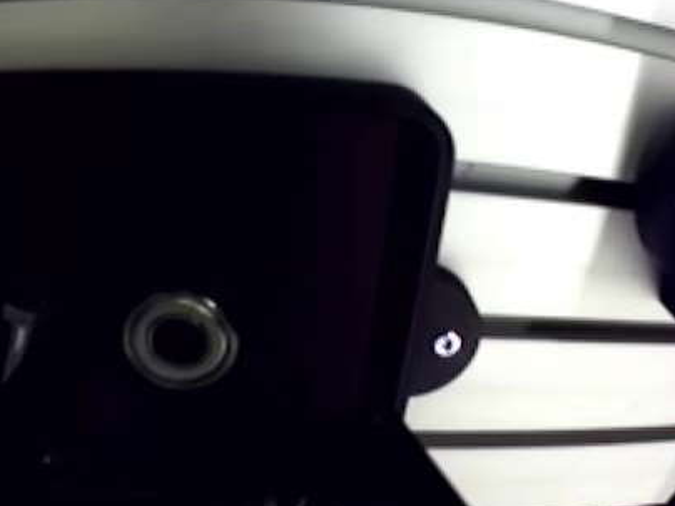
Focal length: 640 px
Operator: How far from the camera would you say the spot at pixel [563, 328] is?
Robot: Around 21.6 cm.
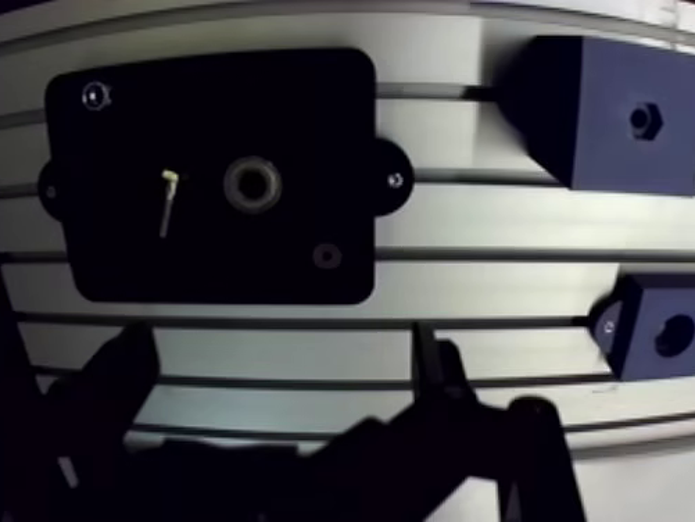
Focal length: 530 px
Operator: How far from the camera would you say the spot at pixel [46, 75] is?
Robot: Around 28.8 cm.
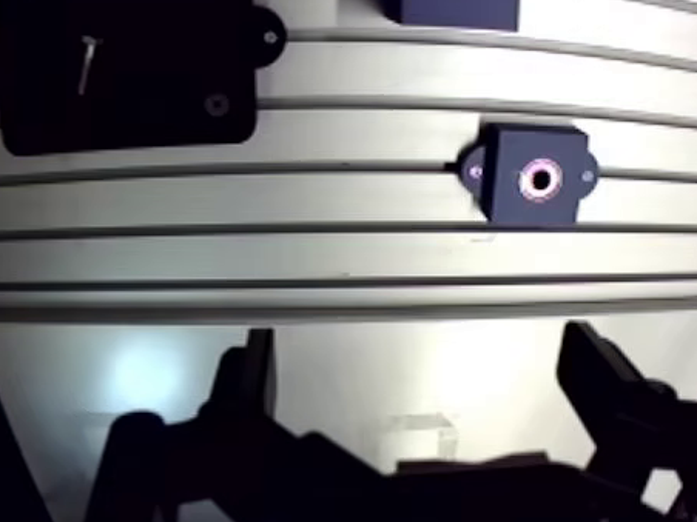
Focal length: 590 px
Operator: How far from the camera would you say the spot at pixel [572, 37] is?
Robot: Around 40.6 cm.
